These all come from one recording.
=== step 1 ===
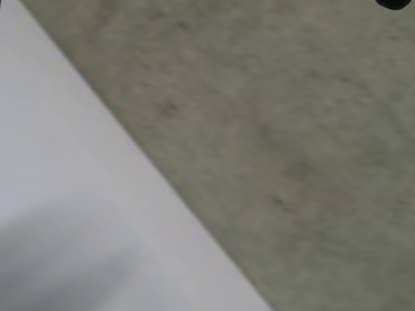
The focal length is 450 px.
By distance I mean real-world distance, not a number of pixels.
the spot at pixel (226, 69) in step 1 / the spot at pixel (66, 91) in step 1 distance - 220 mm
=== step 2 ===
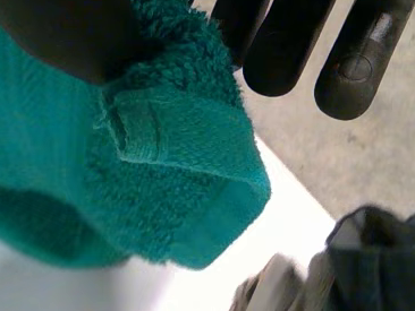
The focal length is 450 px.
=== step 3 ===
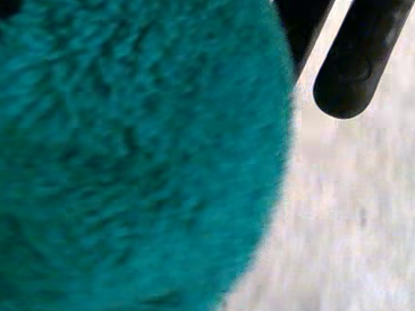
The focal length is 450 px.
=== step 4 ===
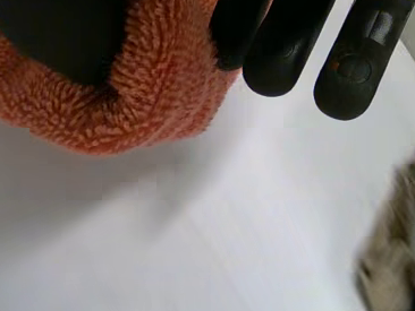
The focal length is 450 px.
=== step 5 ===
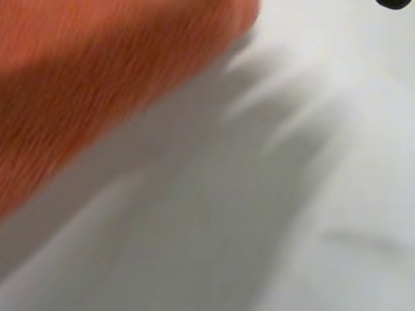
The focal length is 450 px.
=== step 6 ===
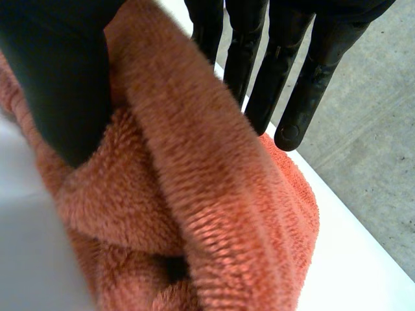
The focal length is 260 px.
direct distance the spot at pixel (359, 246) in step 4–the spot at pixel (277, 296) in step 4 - 96 mm
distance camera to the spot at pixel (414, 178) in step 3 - 485 mm
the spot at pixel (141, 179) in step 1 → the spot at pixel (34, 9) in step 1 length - 323 mm
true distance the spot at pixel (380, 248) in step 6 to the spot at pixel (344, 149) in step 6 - 222 mm
